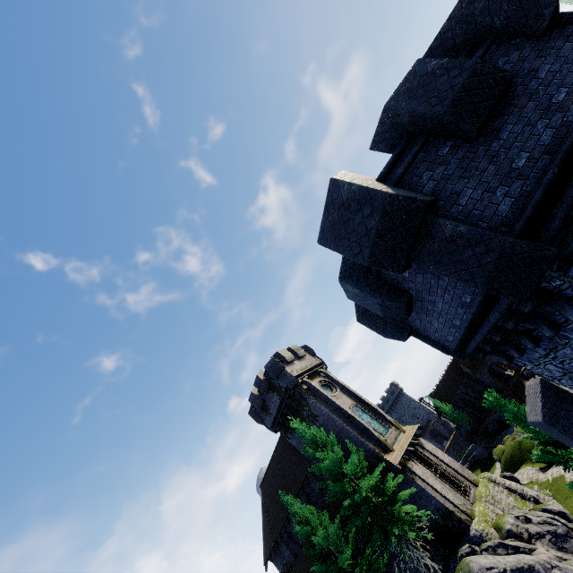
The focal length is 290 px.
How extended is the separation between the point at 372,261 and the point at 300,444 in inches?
1123

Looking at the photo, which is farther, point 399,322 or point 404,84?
point 399,322

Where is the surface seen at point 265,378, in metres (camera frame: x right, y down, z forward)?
(-2.21, 9.66, 30.16)

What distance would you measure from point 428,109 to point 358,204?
2174 mm

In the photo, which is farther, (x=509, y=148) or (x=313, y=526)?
(x=313, y=526)

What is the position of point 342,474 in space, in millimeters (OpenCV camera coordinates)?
(5084, 17042, 26031)

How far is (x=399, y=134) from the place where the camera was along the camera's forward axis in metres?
6.04

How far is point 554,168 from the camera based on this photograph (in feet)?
14.5

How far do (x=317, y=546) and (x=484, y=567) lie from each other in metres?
9.73

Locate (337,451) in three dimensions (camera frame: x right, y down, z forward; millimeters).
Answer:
(3543, 11369, 19719)

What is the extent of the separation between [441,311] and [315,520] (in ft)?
69.6

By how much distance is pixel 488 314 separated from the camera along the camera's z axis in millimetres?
5715

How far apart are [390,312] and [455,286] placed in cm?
255

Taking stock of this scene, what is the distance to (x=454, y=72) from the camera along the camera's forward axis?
5336mm

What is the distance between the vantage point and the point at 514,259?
4.24 meters

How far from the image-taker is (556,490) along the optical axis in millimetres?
24000

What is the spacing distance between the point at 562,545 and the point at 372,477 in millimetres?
11798

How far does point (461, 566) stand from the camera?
16125mm

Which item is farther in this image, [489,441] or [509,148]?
[489,441]

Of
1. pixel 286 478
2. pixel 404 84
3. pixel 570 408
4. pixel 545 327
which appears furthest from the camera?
pixel 286 478

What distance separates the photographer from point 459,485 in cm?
2344

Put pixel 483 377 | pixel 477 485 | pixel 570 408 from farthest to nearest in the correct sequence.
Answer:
pixel 483 377
pixel 477 485
pixel 570 408

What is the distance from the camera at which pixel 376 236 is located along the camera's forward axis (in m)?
5.15
